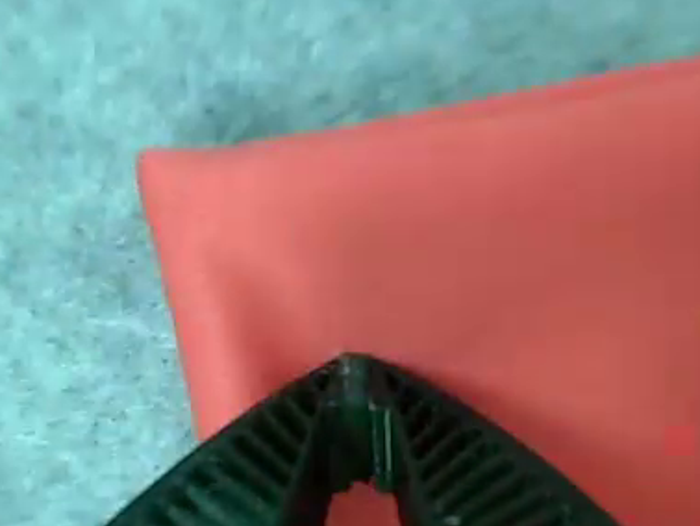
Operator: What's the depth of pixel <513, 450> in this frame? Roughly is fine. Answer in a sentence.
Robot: It's roughly 104 mm from the lens.
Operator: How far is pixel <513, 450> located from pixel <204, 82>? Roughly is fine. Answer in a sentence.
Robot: I get 70 mm.
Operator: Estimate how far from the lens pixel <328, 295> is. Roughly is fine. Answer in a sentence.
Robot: It's 127 mm away.
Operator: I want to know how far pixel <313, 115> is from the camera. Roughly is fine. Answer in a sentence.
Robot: That's 130 mm.
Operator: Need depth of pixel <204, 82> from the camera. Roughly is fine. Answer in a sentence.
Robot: I'd say 129 mm.
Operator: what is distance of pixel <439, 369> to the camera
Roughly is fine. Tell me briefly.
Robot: 130 mm from the camera.
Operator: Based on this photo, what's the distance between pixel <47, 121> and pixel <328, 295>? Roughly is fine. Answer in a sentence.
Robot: I get 50 mm.
